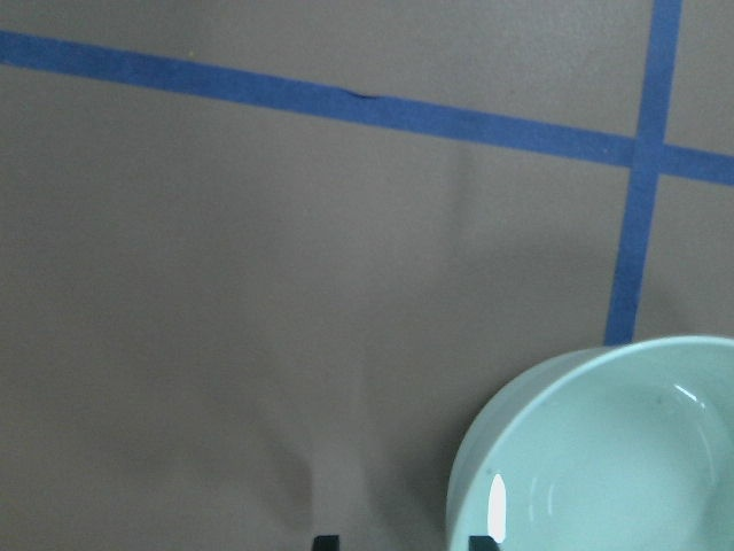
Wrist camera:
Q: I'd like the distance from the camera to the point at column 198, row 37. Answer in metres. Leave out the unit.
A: 0.164
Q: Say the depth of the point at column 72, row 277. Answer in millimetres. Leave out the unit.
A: 163
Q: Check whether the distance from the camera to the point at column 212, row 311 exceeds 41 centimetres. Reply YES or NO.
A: NO.
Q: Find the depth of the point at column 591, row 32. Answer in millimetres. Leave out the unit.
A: 173
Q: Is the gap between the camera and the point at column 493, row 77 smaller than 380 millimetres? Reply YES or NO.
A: YES.
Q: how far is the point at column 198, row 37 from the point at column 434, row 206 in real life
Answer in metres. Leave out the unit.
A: 0.089
